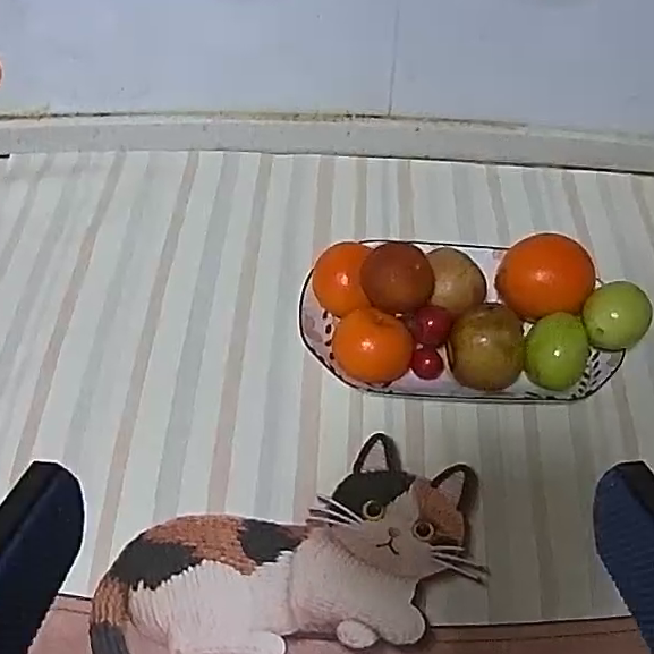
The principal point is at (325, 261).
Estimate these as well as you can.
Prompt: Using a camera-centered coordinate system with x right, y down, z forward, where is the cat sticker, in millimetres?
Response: (-26, 209, 447)

